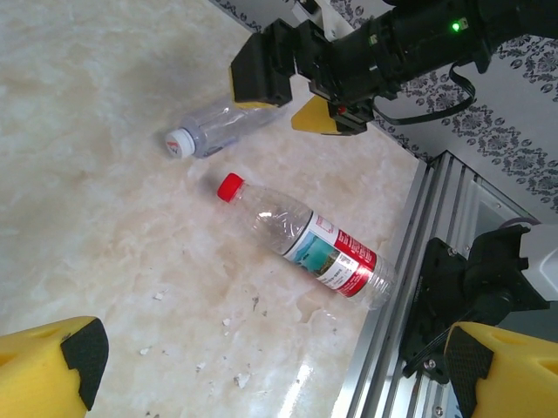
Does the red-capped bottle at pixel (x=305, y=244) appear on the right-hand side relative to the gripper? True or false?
True
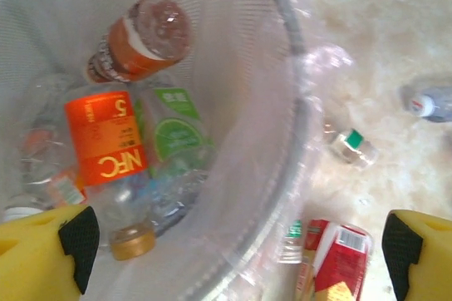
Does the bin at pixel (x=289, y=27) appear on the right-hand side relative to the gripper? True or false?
True
